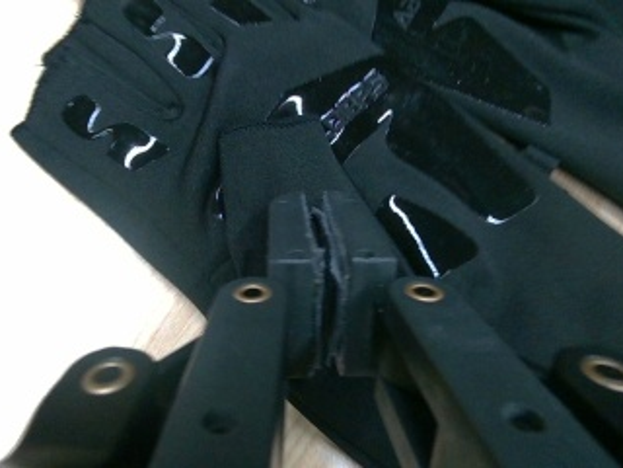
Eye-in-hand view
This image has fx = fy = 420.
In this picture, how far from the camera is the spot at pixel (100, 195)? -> 125 mm
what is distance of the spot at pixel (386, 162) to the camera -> 156 mm
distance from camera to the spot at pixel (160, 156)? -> 134 mm
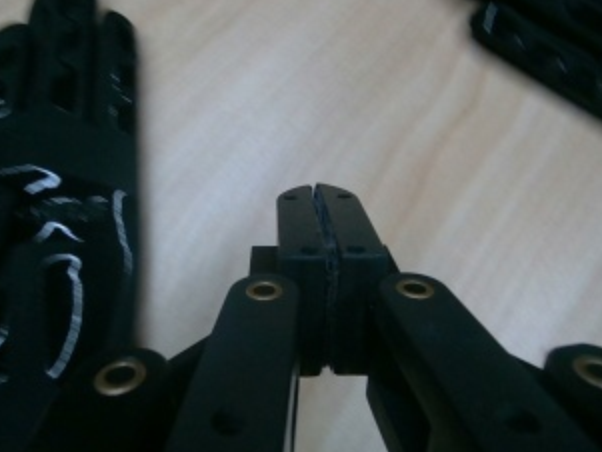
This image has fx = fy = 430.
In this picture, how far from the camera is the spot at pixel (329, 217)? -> 98 mm
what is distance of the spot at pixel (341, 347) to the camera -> 86 mm
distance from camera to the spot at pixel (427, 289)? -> 77 mm
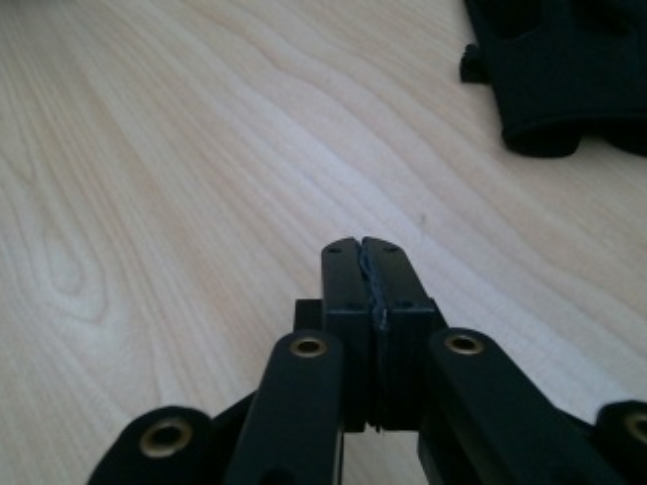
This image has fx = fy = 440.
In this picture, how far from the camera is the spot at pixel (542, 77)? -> 166 mm
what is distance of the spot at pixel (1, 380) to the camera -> 129 mm
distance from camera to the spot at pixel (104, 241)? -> 152 mm
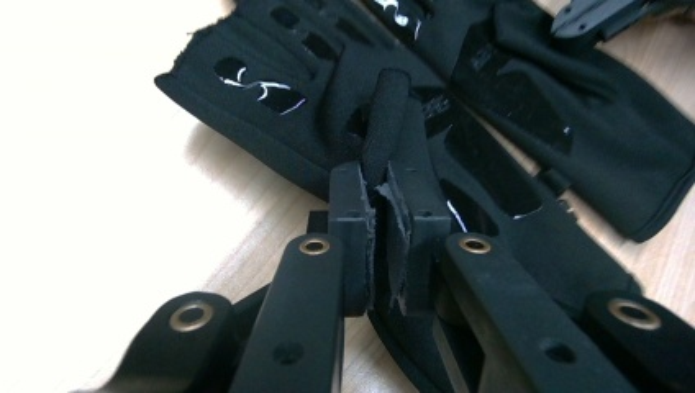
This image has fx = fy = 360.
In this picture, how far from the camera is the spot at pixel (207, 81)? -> 133 mm
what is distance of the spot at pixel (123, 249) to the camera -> 116 mm
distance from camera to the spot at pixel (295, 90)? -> 150 mm
